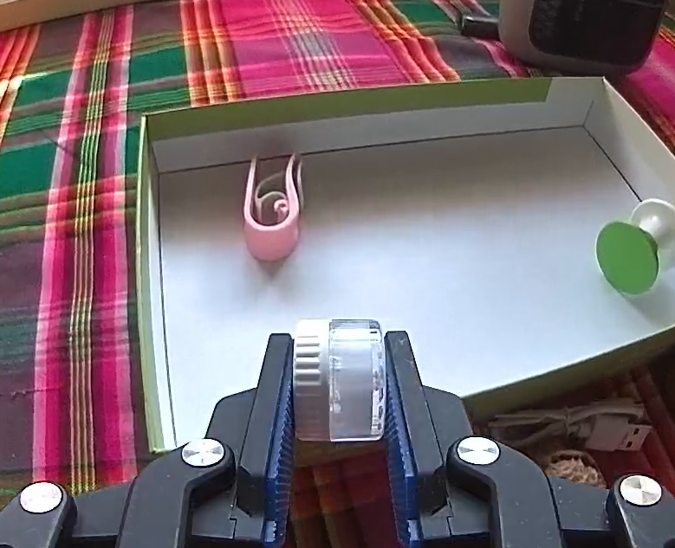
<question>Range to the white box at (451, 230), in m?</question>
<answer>0.225 meters</answer>
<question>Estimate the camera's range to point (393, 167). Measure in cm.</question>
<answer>24.5 centimeters</answer>
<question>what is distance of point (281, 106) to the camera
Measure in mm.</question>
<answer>222 millimeters</answer>
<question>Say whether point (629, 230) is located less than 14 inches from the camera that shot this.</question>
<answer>Yes</answer>
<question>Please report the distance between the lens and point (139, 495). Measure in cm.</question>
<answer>7.1 centimeters</answer>
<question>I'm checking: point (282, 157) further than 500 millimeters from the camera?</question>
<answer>No</answer>
